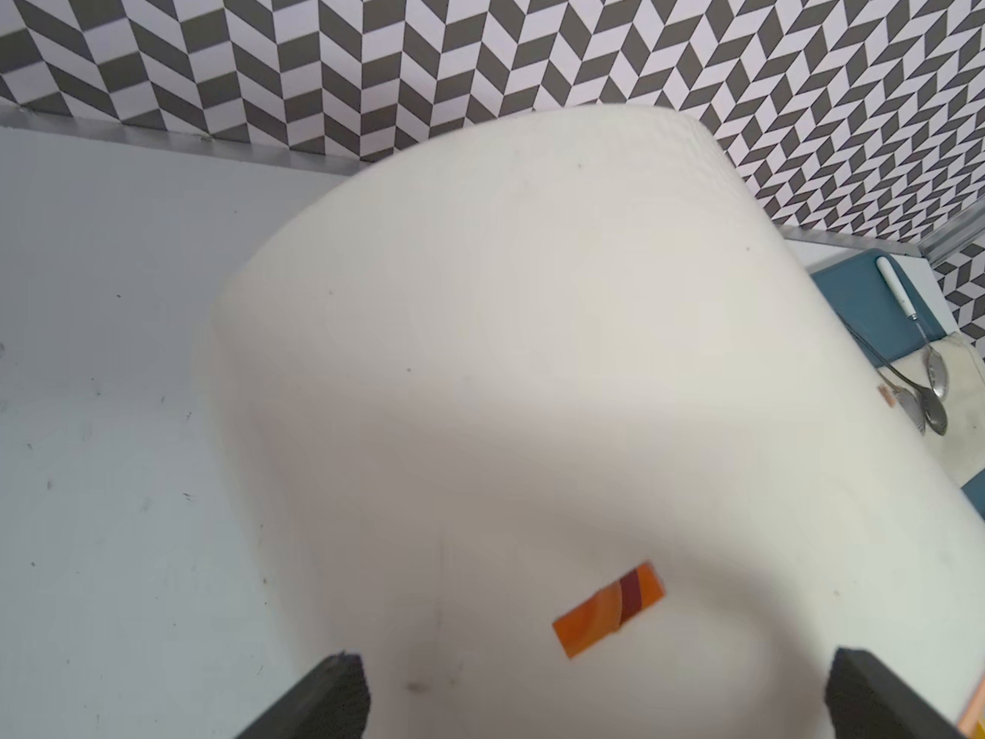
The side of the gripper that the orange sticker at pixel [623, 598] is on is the right.
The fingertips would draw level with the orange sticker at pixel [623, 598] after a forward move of 0.7 centimeters.
